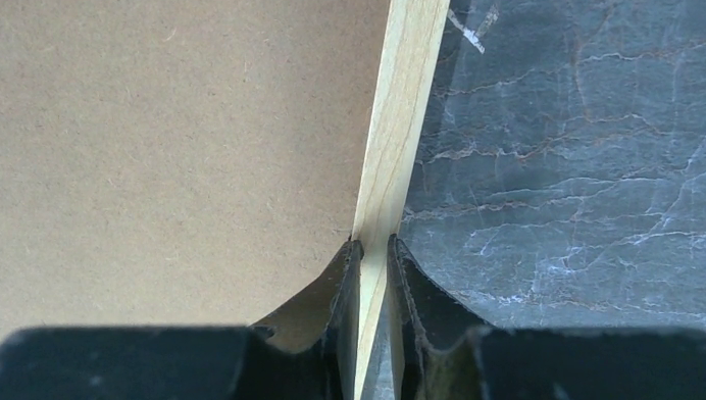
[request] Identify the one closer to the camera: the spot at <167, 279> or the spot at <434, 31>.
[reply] the spot at <434, 31>
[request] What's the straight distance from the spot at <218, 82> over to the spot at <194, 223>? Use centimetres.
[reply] approx. 5.8 centimeters
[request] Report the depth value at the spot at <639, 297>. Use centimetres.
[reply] approx. 15.6 centimeters
